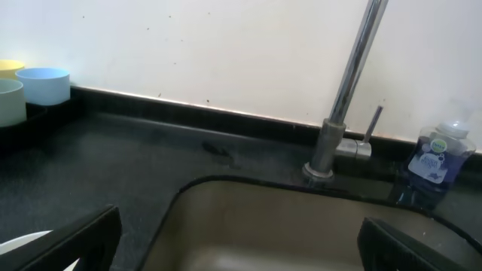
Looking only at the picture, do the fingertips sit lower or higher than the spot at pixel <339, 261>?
higher

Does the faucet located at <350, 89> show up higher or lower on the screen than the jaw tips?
higher

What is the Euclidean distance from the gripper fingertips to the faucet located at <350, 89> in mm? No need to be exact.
around 333mm

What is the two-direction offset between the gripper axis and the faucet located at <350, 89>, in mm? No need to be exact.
159mm to the right and 34mm down

